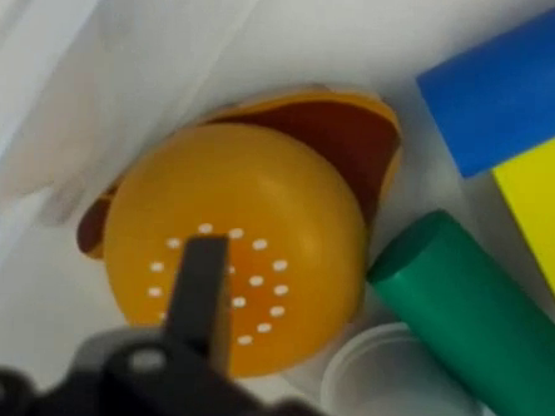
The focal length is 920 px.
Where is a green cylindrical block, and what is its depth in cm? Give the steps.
Position in the image: (481, 326)
Edges: (445, 365), (521, 291)
Span in the image = √((521 - 445)² + (365 - 291)²) = 106 px
Physical span ≈ 2.8 cm
Depth = focal length × physical span / span in the image = 920 × 2.8 / 106 = 24.3 cm
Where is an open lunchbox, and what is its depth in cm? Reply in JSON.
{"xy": [57, 6], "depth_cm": 13.9}
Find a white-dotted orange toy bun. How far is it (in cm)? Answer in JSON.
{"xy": [246, 212], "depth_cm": 22.7}
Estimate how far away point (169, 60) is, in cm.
25.4
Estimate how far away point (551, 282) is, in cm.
24.0
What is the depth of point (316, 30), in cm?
24.8
